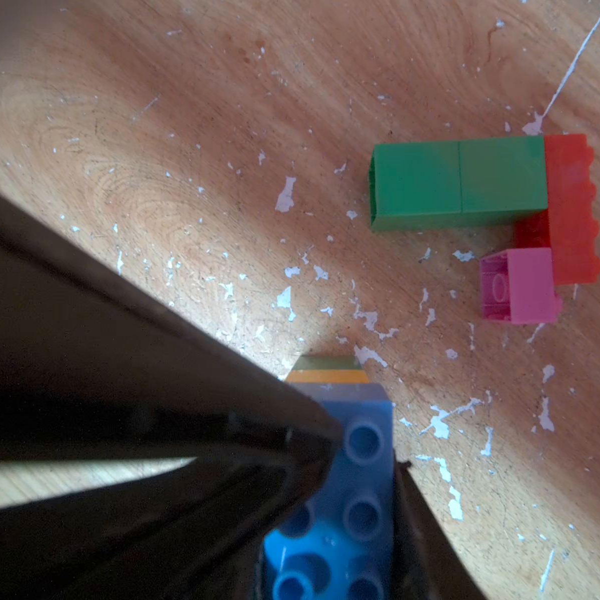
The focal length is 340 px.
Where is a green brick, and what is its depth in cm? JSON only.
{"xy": [415, 171], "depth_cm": 15.2}
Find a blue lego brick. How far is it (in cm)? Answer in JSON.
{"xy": [328, 551], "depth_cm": 7.9}
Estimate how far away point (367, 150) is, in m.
0.185
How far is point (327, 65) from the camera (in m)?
0.188
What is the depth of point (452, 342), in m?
0.178
